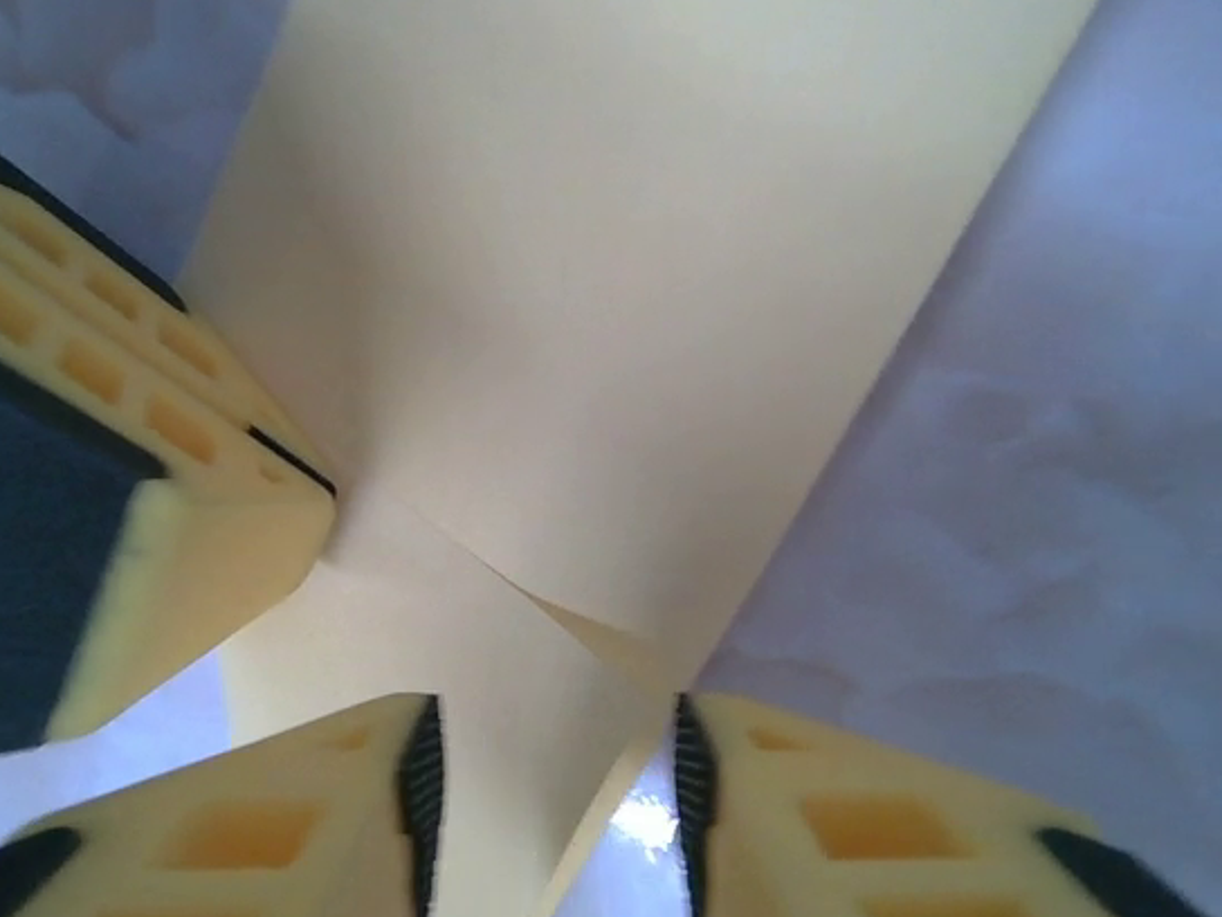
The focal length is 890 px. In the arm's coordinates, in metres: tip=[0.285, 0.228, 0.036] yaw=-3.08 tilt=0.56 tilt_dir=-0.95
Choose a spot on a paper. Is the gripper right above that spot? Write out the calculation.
Paper: at (668, 237)
Where the gripper would land: (624, 665)
Error right in the image ≈ 0.007 m
Error up in the image ≈ 0.058 m
Image right, in the arm's axes = (cos(yaw), sin(yaw)) = (cos(-3.08), sin(-3.08)) = (-0.998, -0.062)
Image up, in the arm's axes = (-sin(yaw), cos(yaw)) = (0.062, -0.998)
Move = error right × image right + error up × image up = 0.007 × (-0.998, -0.062) + 0.058 × (0.062, -0.998) = (-0.003, -0.058) m
Target = tip + move = (0.285, 0.228) + (-0.003, -0.058) = (0.282, 0.170) m
Distance to move = √((-0.003)² + (-0.058)²) = 0.058 m
Lined up (within 0.02 m)? 0.058 ≥ 0.02, so no
